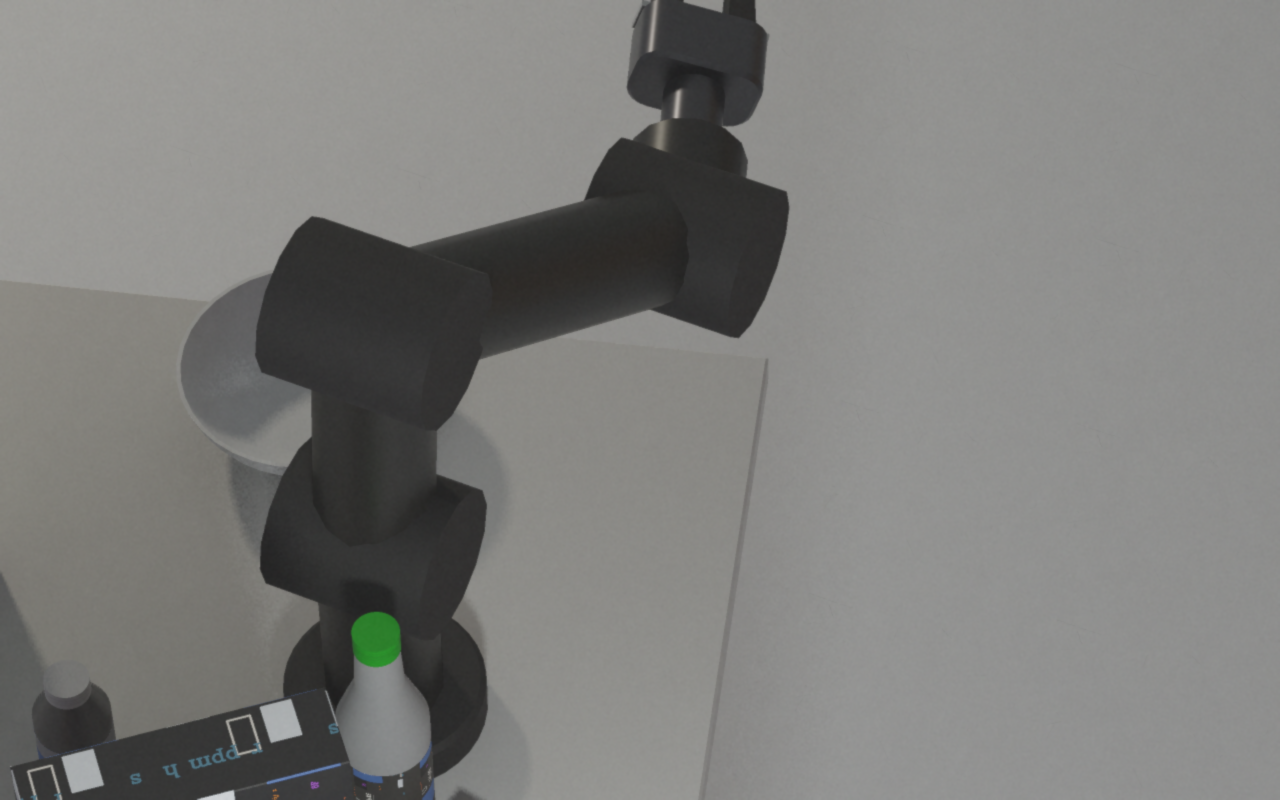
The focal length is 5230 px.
**camera-to-surface at (1261, 731) minus camera-to-surface at (772, 188)?**
0.89 m

**At what distance from the camera does the surface at (469, 401) appear?**
3.65 m

**For my depth test, please say which of the surface at (311, 675) and the surface at (527, 200) is the farther object.**
the surface at (527, 200)

